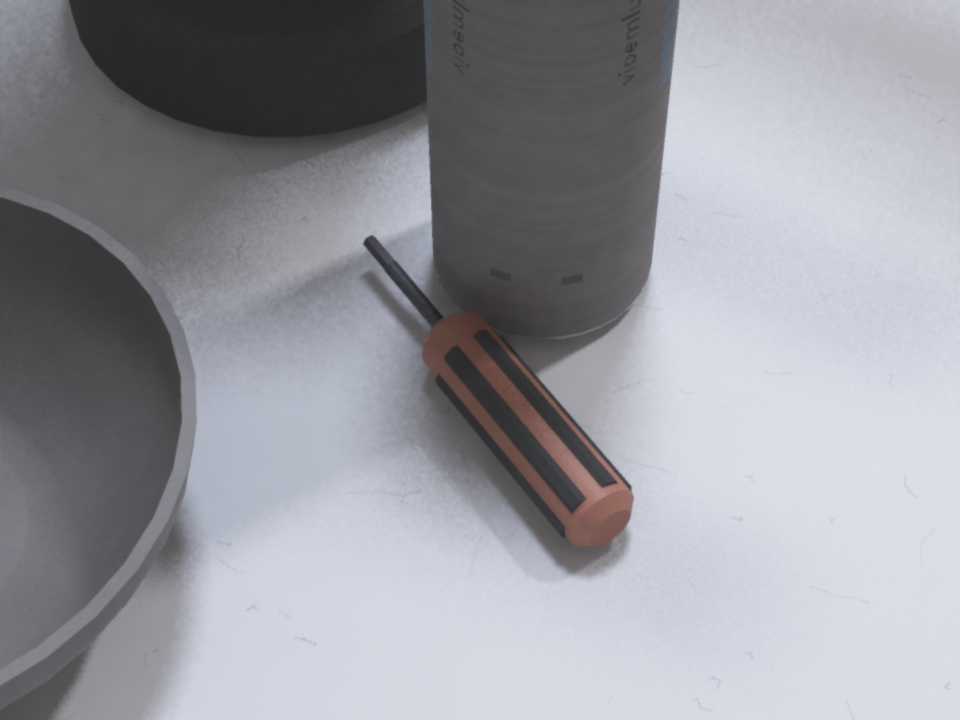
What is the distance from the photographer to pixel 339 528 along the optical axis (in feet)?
1.37

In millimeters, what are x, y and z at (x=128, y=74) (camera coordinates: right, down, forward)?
(-90, -73, 486)

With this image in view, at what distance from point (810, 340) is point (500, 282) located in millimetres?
77

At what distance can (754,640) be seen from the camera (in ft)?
1.32

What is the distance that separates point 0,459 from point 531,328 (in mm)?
124

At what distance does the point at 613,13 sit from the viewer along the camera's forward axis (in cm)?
36.6

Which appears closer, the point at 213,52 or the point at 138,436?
the point at 138,436

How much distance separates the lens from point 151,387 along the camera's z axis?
16.14 inches

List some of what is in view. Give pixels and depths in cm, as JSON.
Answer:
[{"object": "screwdriver", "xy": [519, 420], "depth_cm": 41.5}]

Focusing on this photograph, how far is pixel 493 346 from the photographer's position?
42.6 centimetres

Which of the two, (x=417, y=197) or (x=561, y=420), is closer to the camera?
(x=561, y=420)

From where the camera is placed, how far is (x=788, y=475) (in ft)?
1.40

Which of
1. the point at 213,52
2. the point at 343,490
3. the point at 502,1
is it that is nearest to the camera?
the point at 502,1

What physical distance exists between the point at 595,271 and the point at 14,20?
191 millimetres

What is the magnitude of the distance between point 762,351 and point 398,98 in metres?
0.12

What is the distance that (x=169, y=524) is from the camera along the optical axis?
1.222 feet

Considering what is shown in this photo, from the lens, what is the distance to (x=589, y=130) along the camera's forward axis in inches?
15.36

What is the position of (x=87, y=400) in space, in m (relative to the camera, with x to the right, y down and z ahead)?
(-0.088, 0.009, 0.424)
